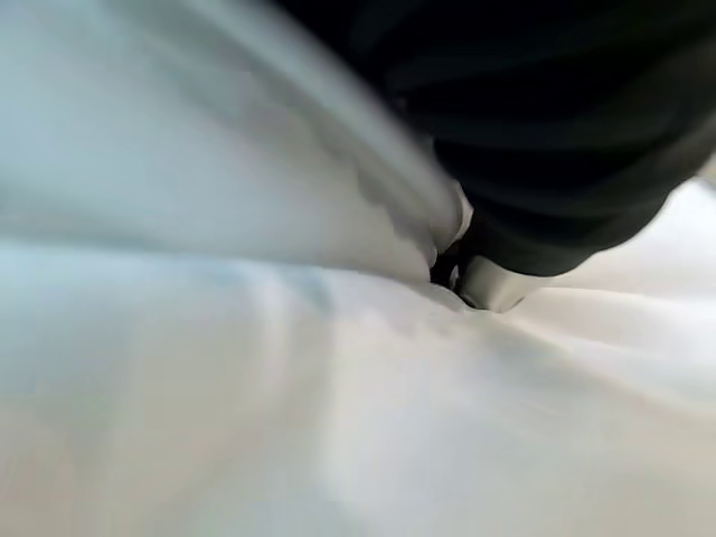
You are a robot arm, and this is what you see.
Q1. How far is the spot at column 388, row 30 to the spot at column 416, row 148? Answer in millimetres. Digits only.
A1. 45

Q2. Quick one: depth of the spot at column 265, row 270? Answer in millimetres. Digits only.
A2. 111

Q3. Estimate the distance between the camera and the spot at column 94, row 52. Answer in millimetres. Digits only.
A3. 74

Q4. how far away is the spot at column 265, row 270 from the spot at column 662, row 135
Answer in millimetres. Digits only.
A4. 103

Q5. How do the spot at column 388, row 30 and the spot at column 416, row 148 compare, which is closer to the camera?
A5. spot at column 388, row 30

Q6. Need to know if the spot at column 225, row 147 is further from the camera than the spot at column 662, row 135. True or false?
A6. true

